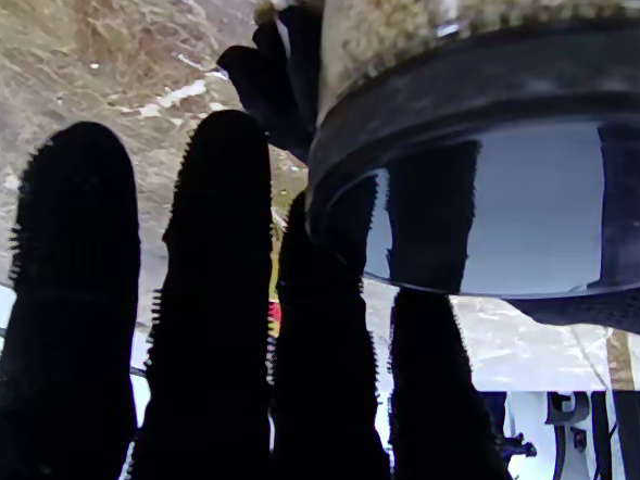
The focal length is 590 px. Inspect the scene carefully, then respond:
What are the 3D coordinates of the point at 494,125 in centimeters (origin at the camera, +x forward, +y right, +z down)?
(8.4, 2.5, -1.7)

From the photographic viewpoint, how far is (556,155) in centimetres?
8.9

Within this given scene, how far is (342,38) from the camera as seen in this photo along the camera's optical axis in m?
0.110

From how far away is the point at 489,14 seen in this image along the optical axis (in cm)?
9.1

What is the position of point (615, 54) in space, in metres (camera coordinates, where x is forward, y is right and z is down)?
(0.082, 0.042, -0.026)

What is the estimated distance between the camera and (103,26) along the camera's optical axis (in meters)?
0.204

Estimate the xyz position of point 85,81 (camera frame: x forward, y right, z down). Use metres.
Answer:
(0.235, -0.093, -0.063)

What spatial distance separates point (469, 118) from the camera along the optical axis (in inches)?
3.34

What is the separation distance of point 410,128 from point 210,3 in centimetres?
12.8

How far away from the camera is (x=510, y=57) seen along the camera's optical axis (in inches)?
3.38

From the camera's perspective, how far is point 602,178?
0.094 metres

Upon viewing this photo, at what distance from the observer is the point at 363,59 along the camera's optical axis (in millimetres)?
103

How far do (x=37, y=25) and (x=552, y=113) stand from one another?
190 millimetres

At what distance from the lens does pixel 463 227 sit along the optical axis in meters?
0.111
